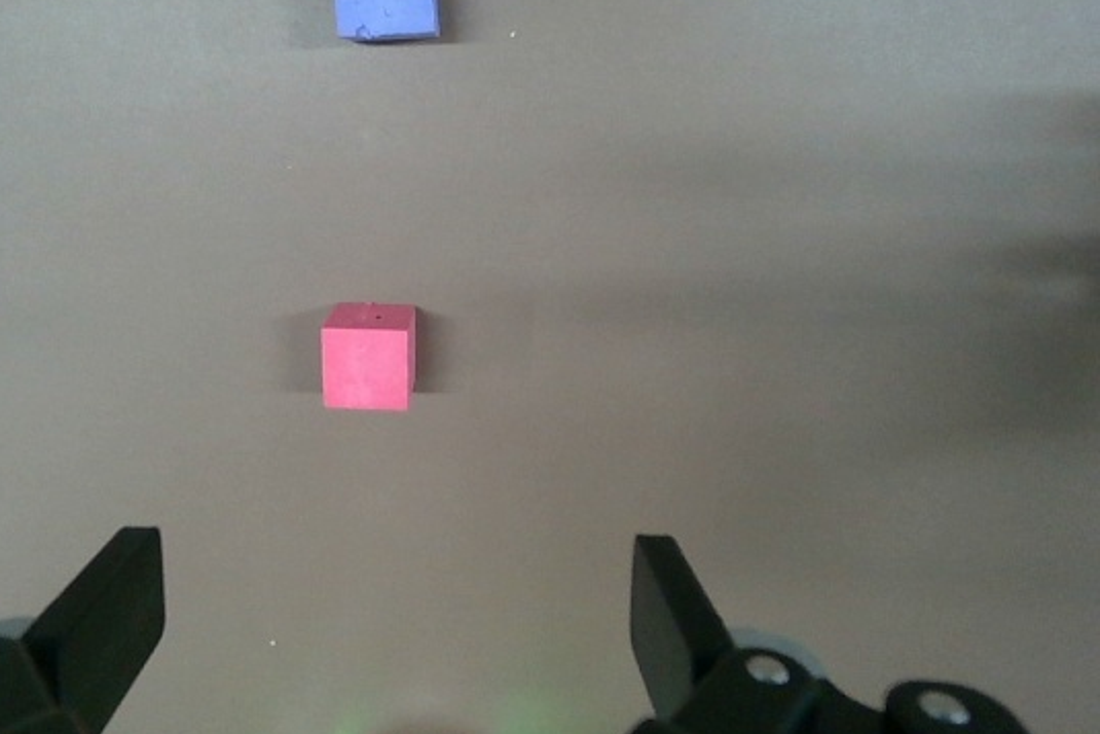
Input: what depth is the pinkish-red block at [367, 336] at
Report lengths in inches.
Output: approximately 21.4 inches
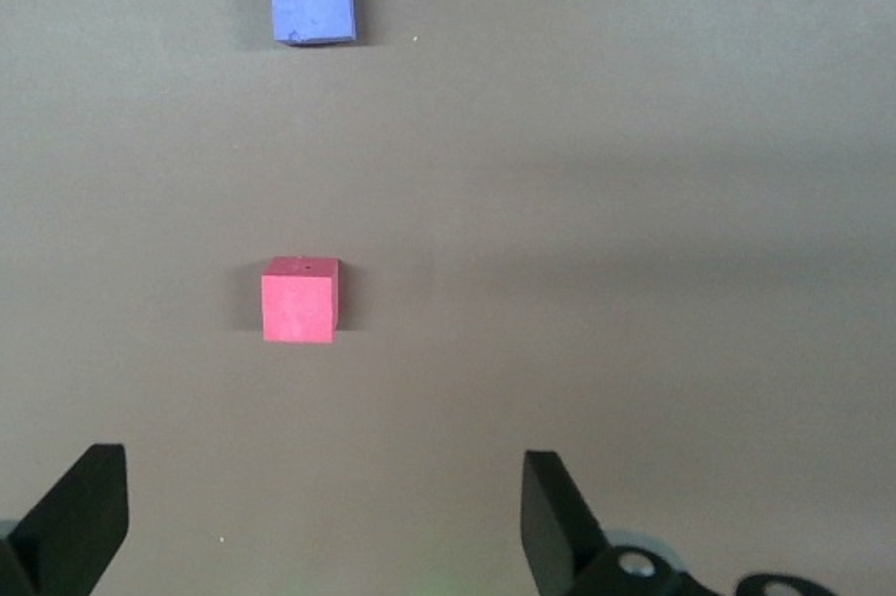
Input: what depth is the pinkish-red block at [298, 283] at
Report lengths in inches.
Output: approximately 22.2 inches
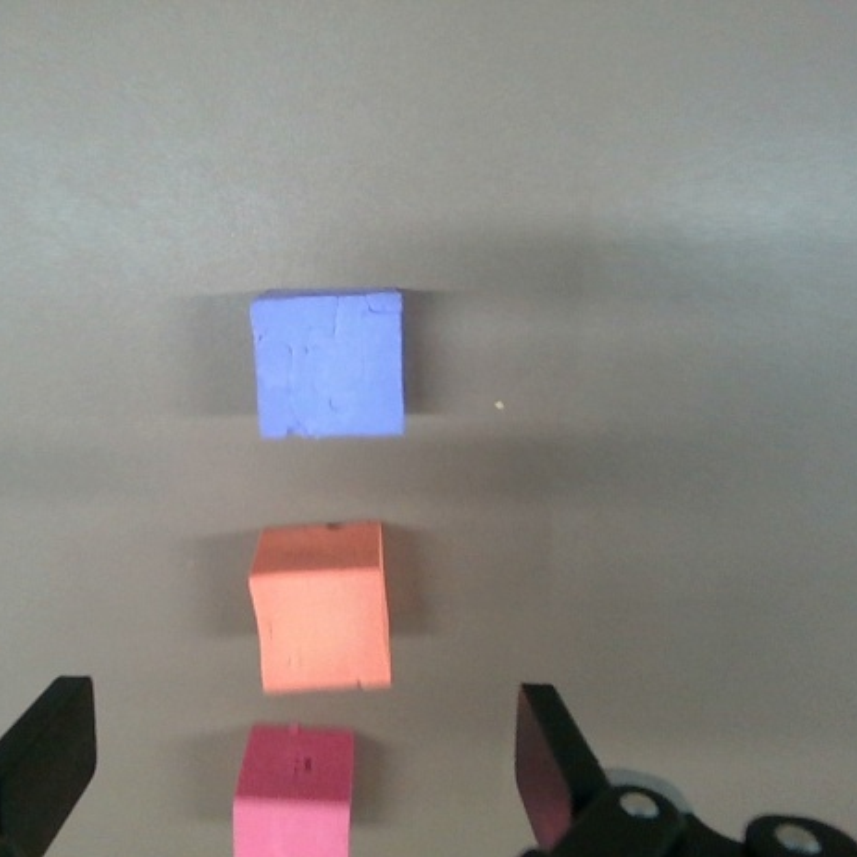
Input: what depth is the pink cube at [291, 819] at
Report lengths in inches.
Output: approximately 14.2 inches
